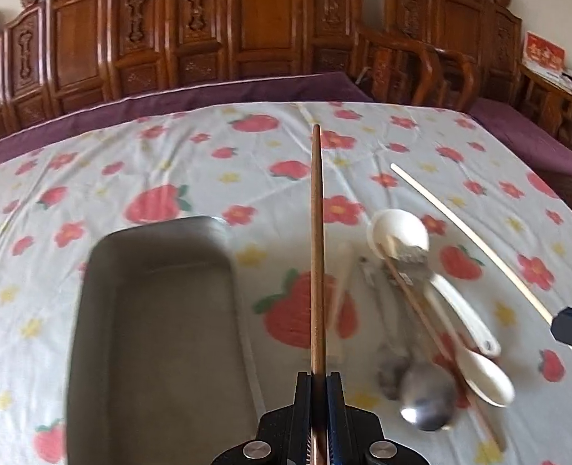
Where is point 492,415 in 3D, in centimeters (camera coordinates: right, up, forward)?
(15.8, -13.4, 19.8)

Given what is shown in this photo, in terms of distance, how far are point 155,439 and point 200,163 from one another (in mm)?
354

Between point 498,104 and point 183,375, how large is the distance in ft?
5.046

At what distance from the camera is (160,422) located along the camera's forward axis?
199 mm

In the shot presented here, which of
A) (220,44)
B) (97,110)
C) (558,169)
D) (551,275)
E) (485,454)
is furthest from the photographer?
(220,44)

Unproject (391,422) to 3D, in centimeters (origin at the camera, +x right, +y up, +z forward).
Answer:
(7.3, -13.0, 20.1)

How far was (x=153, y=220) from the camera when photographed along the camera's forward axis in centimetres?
36.5

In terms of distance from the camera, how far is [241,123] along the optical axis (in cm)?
56.0

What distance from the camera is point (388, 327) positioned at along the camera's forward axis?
262 mm

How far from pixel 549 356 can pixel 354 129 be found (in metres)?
0.448

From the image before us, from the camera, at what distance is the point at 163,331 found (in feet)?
0.841

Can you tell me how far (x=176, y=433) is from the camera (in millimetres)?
194

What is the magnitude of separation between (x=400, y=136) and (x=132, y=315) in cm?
48.9

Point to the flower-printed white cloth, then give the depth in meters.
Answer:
(514,209), 0.409 meters

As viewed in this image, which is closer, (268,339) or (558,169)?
(268,339)

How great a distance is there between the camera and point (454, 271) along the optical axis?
0.313 metres

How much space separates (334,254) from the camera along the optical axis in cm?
32.5

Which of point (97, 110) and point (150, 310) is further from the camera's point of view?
point (97, 110)
